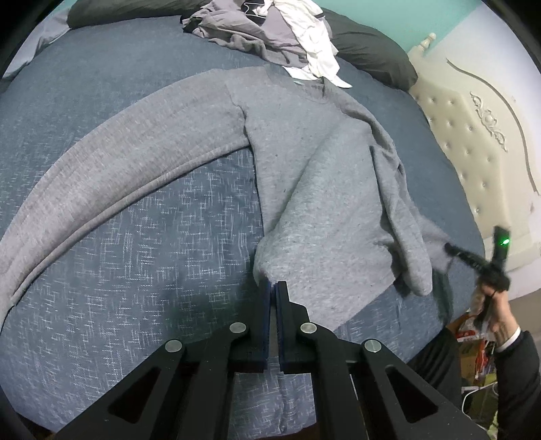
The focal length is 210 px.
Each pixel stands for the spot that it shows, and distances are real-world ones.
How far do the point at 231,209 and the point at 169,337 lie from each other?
169 millimetres

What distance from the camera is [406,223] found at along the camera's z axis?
0.319 metres

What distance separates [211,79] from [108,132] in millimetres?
209

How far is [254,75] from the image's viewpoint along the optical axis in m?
0.359

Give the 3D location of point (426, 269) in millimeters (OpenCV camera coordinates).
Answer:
(260, 66, 278)

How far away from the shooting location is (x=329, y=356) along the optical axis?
0.210ft

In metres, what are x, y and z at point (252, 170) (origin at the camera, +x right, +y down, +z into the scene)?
(-0.028, -0.086, 0.292)

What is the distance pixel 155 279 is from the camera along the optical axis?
190mm

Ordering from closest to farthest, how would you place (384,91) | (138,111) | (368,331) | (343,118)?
(138,111)
(368,331)
(343,118)
(384,91)

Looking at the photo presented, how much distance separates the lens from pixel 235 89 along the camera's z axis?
0.313 metres

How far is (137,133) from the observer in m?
0.214

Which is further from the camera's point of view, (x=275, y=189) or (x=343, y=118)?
(x=343, y=118)

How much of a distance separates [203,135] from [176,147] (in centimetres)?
4.4

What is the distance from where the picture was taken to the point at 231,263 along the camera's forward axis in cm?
23.4

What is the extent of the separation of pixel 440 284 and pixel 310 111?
52.4cm

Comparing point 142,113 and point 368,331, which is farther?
point 368,331

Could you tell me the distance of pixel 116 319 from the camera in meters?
0.152

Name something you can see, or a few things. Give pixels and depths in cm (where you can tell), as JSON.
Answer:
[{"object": "blue bed cover", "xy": [135, 270], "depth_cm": 18.1}, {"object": "grey long-sleeved sweater", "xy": [304, 162]}, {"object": "cream tufted headboard", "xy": [473, 152]}]
